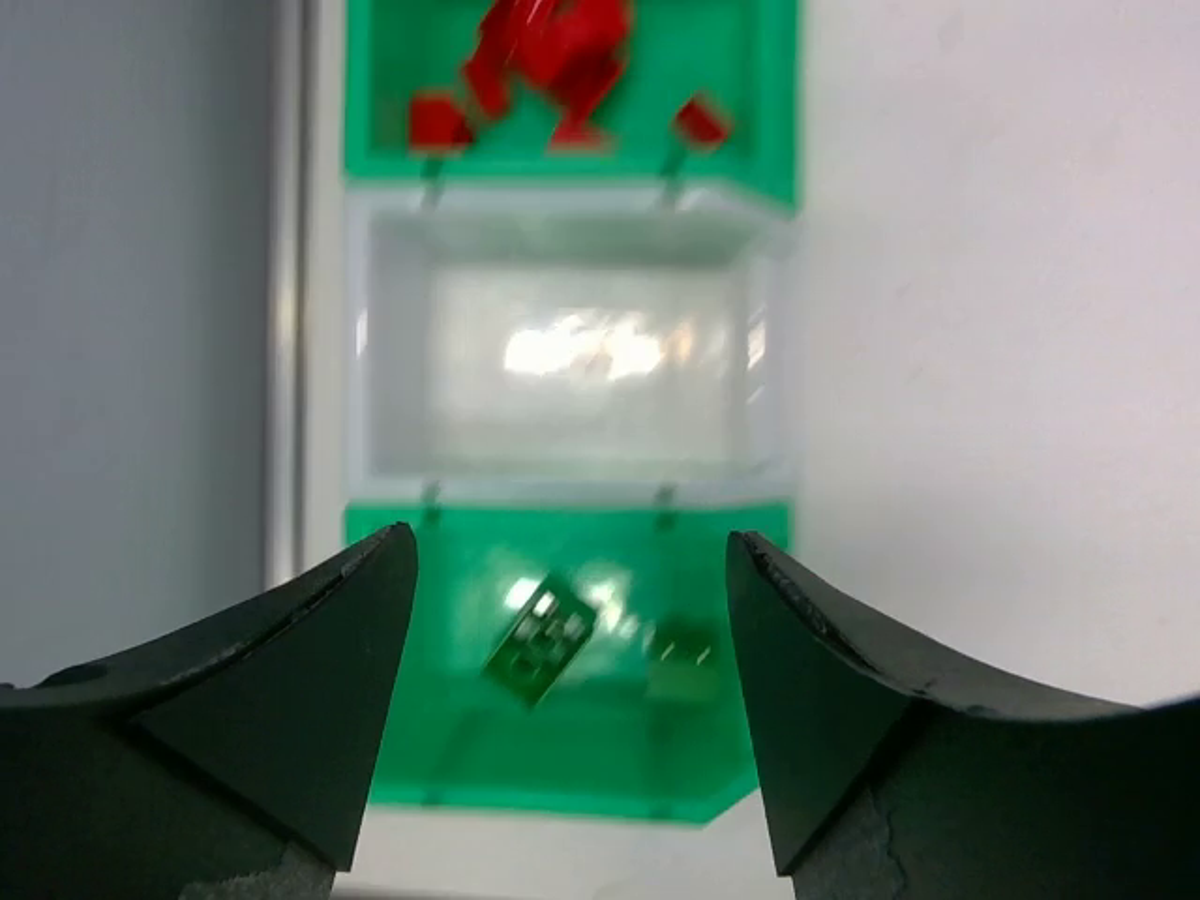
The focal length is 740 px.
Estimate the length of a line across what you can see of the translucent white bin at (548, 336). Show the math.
Real size ≈ 16.8 cm
Opposite edges: (350, 345), (768, 341)
Size in pixels = √((768 − 350)² + (345 − 341)²) = 418 px
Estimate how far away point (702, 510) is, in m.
0.274
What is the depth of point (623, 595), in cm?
35.2
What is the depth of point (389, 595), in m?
0.134
